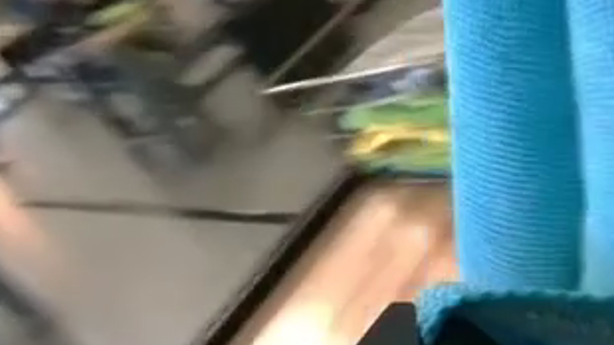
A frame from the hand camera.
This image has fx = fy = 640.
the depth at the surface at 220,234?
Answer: about 9.7 ft
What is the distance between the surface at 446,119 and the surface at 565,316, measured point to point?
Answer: about 1.3 ft
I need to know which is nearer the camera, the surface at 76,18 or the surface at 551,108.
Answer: the surface at 551,108
